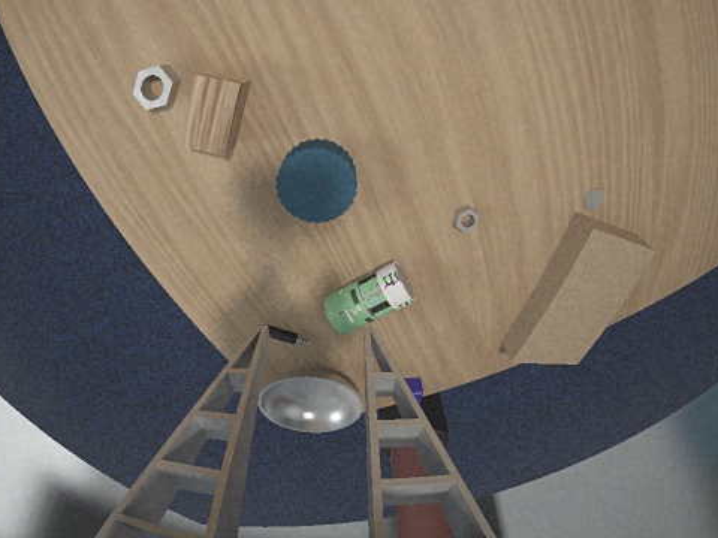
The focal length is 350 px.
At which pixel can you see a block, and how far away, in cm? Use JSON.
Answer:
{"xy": [214, 112], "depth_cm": 16.8}

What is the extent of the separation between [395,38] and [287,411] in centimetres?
35.7

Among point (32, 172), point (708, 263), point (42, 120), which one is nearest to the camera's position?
point (708, 263)

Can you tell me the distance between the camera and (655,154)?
21.2 cm

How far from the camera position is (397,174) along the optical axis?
22.3cm

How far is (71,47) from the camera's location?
0.15 m

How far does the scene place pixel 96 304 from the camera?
4.810 ft

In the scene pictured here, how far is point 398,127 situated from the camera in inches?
8.08

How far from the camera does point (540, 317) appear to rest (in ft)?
0.89

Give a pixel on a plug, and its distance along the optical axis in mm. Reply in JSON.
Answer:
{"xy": [286, 335], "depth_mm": 293}

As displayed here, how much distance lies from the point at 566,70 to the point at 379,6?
0.429 feet

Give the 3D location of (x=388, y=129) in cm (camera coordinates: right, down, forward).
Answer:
(1.9, -8.7, 20.6)

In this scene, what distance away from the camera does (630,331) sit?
1805mm

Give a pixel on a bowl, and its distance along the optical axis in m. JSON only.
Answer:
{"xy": [310, 401], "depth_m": 0.360}

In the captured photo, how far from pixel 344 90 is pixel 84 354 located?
2409 millimetres

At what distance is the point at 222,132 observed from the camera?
175mm

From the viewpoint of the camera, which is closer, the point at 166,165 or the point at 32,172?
the point at 166,165

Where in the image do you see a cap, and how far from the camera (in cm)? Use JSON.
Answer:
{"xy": [317, 181], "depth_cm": 20.1}

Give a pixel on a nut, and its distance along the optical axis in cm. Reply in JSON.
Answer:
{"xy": [470, 221], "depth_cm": 24.3}

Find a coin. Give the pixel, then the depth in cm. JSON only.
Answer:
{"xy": [593, 199], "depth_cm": 23.5}

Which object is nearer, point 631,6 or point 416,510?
point 631,6

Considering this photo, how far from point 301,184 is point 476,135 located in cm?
11.8

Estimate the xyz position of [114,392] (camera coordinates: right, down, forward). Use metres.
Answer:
(-1.721, 0.882, 1.937)
